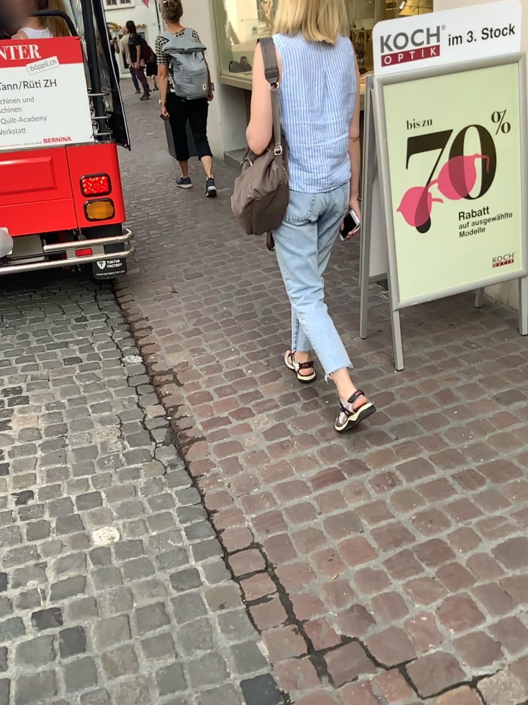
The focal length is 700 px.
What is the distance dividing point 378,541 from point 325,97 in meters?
1.42

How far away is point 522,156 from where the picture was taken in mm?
2969

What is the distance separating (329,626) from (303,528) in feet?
1.30

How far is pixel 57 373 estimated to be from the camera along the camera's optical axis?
10.5ft

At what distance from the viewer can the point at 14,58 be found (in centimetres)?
336

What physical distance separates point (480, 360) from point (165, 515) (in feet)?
4.80

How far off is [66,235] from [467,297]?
2.13m

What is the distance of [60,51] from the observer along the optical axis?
3442 millimetres

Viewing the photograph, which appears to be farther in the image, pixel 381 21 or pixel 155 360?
pixel 155 360

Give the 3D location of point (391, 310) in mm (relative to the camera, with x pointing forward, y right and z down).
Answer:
(2894, 528, -171)

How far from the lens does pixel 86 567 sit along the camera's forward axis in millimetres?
2064

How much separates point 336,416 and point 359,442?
0.56 feet

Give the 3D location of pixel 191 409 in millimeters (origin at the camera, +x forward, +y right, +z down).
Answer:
(2862, -299, 235)

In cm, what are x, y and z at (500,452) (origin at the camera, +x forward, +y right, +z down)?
(235, 79, 33)

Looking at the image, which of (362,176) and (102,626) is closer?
(102,626)

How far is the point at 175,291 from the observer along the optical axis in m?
4.01

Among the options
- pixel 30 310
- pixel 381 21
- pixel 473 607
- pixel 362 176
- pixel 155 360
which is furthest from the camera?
pixel 30 310

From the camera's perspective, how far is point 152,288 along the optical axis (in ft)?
13.4

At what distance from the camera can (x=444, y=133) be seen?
2.79 m

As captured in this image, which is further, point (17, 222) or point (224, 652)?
point (17, 222)

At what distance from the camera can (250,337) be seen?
3395 mm

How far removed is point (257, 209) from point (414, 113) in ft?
2.80

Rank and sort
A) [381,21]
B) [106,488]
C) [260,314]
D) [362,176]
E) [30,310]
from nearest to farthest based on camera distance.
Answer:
1. [106,488]
2. [381,21]
3. [362,176]
4. [260,314]
5. [30,310]
